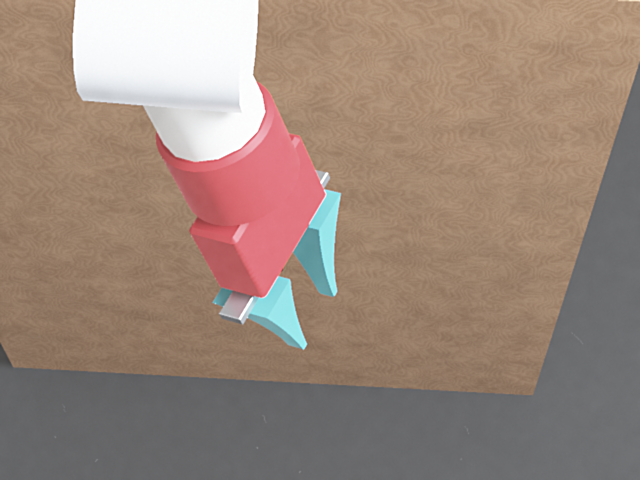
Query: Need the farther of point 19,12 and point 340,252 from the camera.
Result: point 340,252
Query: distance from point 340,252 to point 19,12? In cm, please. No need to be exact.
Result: 50
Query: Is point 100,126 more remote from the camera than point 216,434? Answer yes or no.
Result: no
